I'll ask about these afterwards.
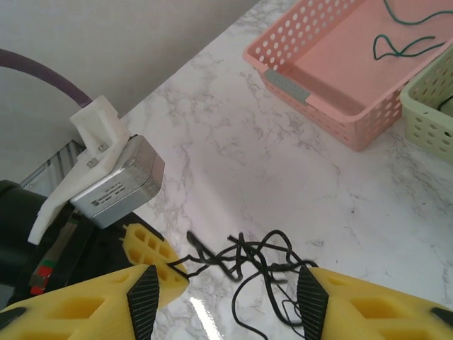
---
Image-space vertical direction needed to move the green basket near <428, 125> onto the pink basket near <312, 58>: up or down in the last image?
Up

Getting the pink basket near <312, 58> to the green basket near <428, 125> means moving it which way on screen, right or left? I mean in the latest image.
Right

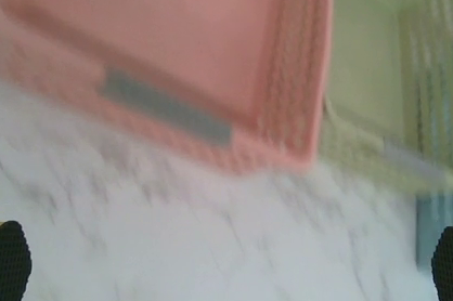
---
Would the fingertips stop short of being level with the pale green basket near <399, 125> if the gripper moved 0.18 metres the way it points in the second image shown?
Yes

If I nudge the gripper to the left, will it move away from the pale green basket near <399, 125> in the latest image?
Yes

